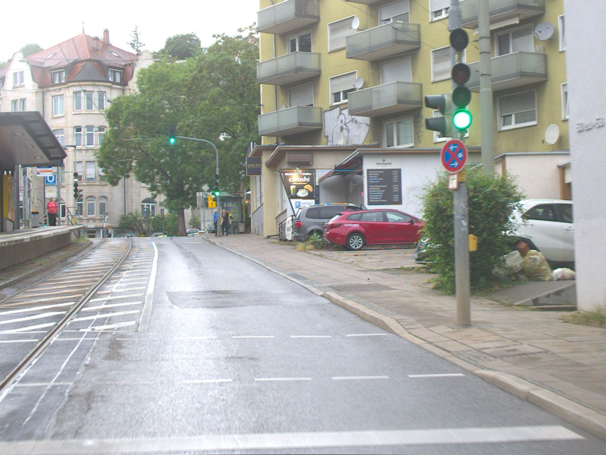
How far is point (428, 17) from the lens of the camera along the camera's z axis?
60.2 metres

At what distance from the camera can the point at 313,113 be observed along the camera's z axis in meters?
65.9

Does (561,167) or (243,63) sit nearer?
(561,167)

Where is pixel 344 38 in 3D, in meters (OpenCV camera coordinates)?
(2.13, -9.51, 65.96)

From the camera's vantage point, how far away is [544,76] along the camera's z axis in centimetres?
5305

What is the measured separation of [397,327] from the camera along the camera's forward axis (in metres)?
16.4

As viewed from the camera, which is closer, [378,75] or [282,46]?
[378,75]

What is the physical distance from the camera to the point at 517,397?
10.3m

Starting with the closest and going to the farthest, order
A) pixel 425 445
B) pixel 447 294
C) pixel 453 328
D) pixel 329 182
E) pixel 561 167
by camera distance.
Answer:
pixel 425 445 < pixel 453 328 < pixel 447 294 < pixel 561 167 < pixel 329 182

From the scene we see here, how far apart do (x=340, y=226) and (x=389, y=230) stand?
1788 millimetres

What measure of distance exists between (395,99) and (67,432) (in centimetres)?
5194

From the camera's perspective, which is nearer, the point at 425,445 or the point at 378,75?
the point at 425,445

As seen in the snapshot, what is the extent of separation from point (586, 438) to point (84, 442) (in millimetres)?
3287

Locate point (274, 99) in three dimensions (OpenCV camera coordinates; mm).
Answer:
(-1541, -6973, 71212)

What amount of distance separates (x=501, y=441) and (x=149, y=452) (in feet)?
7.43

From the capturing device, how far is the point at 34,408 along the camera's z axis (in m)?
9.92

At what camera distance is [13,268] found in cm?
3183

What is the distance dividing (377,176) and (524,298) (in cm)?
3584

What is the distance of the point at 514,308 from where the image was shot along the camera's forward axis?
1896 centimetres

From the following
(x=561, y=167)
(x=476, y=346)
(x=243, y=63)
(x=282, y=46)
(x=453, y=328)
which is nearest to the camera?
(x=476, y=346)

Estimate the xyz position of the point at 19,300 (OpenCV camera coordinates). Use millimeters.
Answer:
(-4867, 1244, 22255)

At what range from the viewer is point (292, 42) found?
229 feet

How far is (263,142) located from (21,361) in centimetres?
5996
